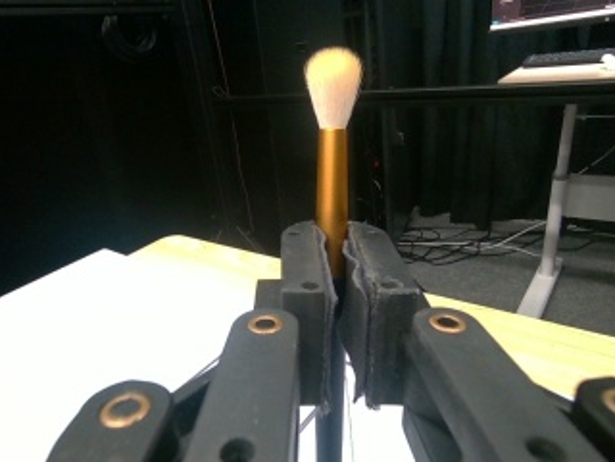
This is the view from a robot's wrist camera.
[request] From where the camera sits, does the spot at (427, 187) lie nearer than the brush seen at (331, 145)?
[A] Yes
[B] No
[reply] [B] No
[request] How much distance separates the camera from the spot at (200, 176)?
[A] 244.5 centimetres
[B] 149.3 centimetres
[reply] [B] 149.3 centimetres
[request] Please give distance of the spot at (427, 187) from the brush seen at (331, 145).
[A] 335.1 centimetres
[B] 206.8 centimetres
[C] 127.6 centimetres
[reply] [B] 206.8 centimetres
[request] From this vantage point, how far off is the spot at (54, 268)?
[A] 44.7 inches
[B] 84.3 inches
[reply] [A] 44.7 inches
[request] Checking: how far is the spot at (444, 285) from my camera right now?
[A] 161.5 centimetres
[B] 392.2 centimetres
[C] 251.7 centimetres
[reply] [A] 161.5 centimetres
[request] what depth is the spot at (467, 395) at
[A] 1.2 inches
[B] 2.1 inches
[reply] [B] 2.1 inches
